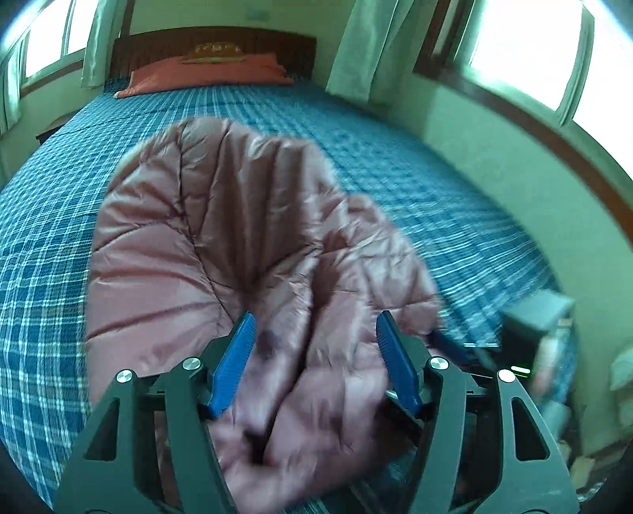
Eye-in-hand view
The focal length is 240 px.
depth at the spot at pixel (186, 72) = 870 mm
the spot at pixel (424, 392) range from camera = 62 mm
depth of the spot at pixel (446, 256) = 359 mm
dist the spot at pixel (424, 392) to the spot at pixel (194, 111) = 842 mm
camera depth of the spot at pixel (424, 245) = 359 mm
